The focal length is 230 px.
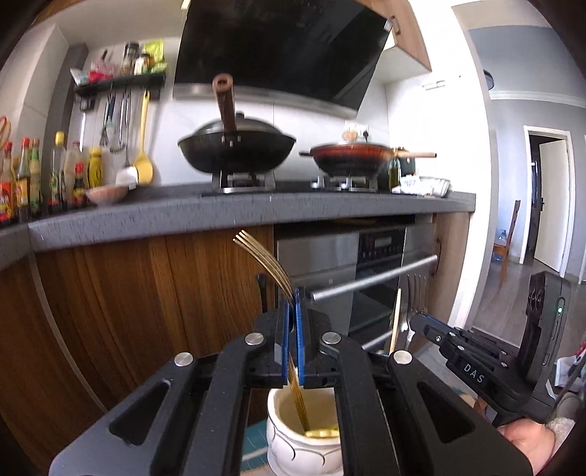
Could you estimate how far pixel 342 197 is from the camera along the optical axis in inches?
16.40

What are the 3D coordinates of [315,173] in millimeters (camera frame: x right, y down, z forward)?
(121, -326, 1057)

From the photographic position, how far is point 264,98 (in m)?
0.823

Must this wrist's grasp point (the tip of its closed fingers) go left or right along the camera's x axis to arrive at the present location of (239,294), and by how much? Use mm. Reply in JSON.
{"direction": "left", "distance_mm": 91}

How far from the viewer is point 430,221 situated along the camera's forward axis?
0.680 meters

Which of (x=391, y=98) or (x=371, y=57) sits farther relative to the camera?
(x=391, y=98)

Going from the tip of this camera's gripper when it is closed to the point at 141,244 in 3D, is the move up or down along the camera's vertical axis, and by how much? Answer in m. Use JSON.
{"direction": "up", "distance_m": 0.028}

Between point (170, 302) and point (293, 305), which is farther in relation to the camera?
point (170, 302)

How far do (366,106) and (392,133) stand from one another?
0.247m

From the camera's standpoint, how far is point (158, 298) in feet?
1.061

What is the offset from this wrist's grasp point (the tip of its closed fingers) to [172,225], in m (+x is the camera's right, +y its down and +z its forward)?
(-0.167, -0.056, 0.160)

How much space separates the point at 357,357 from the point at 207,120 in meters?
0.957

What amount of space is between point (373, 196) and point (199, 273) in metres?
0.375

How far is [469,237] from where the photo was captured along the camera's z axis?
871 mm

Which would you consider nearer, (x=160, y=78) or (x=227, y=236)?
(x=227, y=236)

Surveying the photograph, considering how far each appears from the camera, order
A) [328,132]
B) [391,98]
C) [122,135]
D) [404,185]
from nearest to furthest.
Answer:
[122,135] → [404,185] → [328,132] → [391,98]

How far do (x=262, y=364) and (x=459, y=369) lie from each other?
15.0 centimetres

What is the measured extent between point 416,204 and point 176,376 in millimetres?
636

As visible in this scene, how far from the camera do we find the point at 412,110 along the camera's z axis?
1.031 metres

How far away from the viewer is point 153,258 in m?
0.309

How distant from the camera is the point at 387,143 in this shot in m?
1.232

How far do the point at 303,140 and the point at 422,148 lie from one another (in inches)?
27.33

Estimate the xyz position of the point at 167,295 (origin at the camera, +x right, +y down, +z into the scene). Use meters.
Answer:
(-0.205, 0.092, 0.330)

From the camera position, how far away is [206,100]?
2.476 ft

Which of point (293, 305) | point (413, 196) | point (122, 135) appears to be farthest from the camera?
point (122, 135)

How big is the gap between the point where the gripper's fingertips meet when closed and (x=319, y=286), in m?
0.354

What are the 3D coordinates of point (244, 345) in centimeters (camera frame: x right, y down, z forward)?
(-1.6, 3.8, 7.5)
